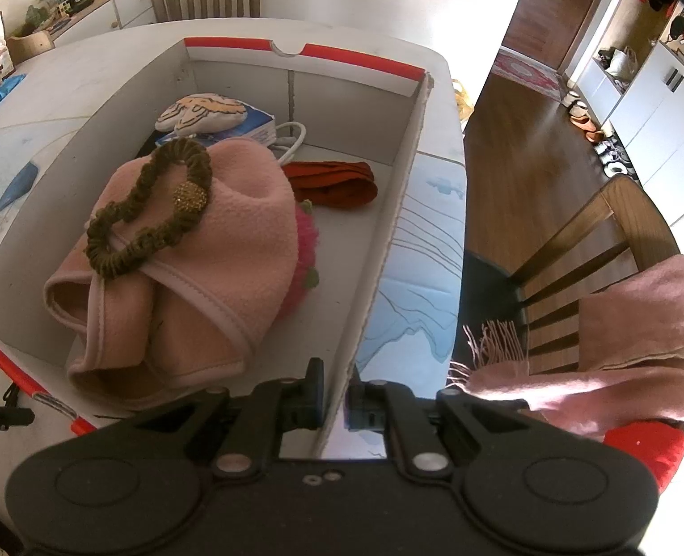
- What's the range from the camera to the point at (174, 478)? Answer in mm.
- Around 45 millimetres.
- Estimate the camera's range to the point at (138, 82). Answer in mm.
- 186 millimetres or so.
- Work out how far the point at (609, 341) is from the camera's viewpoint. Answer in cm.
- I'd say 33.9 centimetres.
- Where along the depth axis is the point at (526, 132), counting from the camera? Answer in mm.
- The depth is 1508 millimetres.
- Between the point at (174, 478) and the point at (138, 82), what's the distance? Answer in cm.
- About 26.5 centimetres apart.
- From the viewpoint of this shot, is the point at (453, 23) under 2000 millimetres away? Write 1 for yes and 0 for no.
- 1
